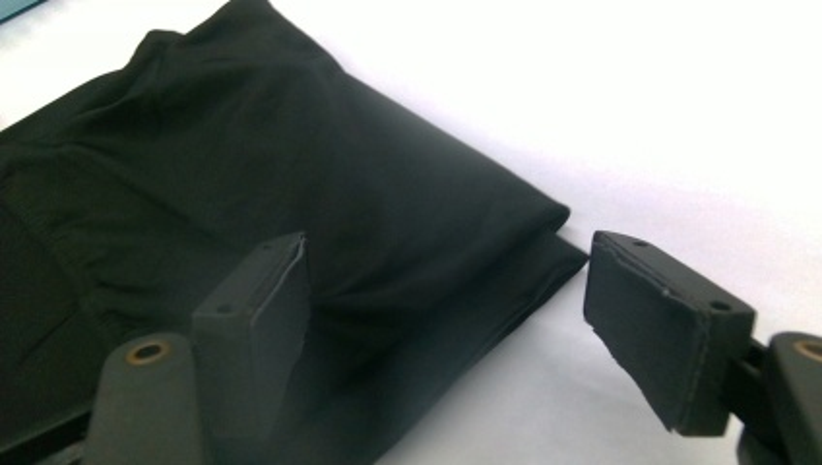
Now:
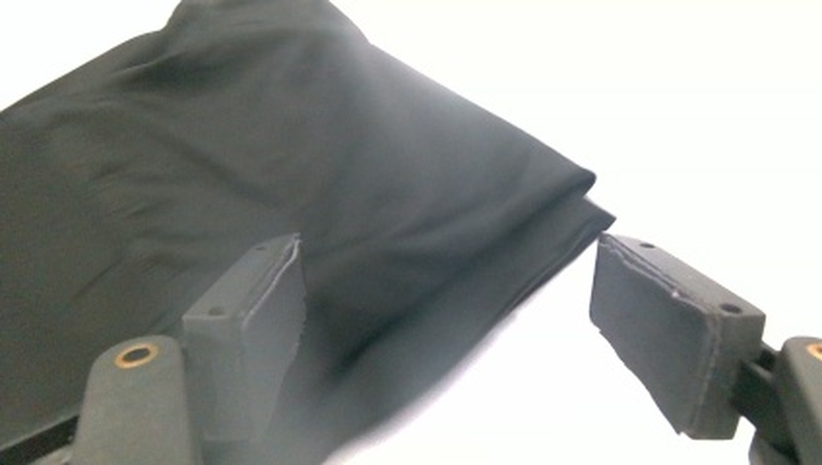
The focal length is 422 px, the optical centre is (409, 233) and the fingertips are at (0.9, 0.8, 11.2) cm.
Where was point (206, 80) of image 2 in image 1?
[167, 121]
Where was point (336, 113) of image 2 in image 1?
[301, 150]
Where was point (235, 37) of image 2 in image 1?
[199, 75]
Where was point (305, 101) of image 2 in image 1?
[269, 139]
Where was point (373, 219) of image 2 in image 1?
[332, 267]
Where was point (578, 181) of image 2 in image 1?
[551, 216]
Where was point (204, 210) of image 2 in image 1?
[161, 258]
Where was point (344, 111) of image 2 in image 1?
[309, 148]
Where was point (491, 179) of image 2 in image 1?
[462, 215]
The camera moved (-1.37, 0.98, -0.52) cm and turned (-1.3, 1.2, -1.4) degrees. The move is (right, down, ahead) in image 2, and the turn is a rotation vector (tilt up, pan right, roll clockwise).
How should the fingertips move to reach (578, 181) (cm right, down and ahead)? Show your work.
Match in image 1: (551, 216)
Lens distortion: small
With the camera's turn undone = (551, 216) rotated by (1.3, -1.2, 1.4) degrees = (542, 210)
Disparity in x = 542 - 578 = -36 px
Pixels from centre = 542 - 409 = 133 px
Depth = (focal length × move right - pixels from centre × move ahead) / disparity = (422 × (-1.37) - 133 × (-0.52)) / (-36) = (-578.14 - (-69.16)) / (-36) = -508.98 / (-36) = 14.1 cm
Right of the camera = (x - centre x) × depth / focal length = (578 - 409) × 14.1 / 422 = 5.6 cm
Down from the camera = (y - centre y) × depth / focal length = (181 - 233) × 14.1 / 422 = -1.7 cm
From the fingertips = (right, down, depth) - fingertips = (5.6, -1.7, 14.1) - (0.9, 0.8, 11.2) = (4.7, -2.5, 2.9) cm
Is that point where the fingertips would close? no
